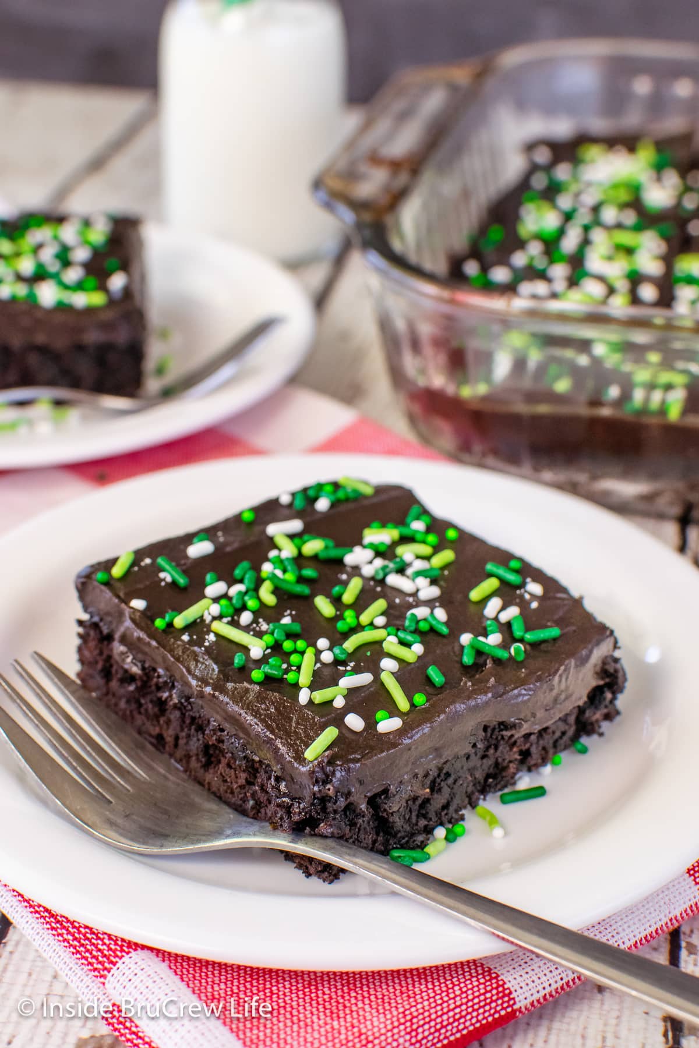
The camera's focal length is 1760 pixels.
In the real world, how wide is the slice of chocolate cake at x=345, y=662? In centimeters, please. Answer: 7.4 cm
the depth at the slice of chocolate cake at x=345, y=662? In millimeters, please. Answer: 322 mm
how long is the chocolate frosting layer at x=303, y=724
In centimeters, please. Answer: 9.5 cm
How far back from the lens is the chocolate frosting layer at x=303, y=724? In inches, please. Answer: 12.1 in
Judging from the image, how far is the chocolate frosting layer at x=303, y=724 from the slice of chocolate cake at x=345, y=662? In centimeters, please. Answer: 1.8 cm
